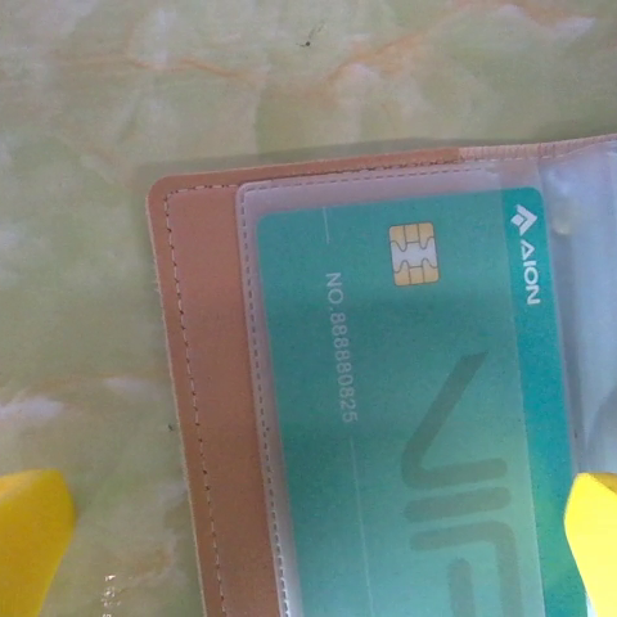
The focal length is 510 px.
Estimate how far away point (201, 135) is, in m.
0.098
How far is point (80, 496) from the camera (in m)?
0.095
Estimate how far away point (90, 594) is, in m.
0.095
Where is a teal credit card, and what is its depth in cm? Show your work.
Position in the image: (410, 307)
Opposite edges: (281, 430), (565, 399)
Span in pixels = sqrt((565 - 281)^2 + (430 - 399)^2) = 286 px
True span: about 5.4 cm
Depth = focal length * true span / span in pixels = 510 * 5.4 / 286 = 9.6 cm
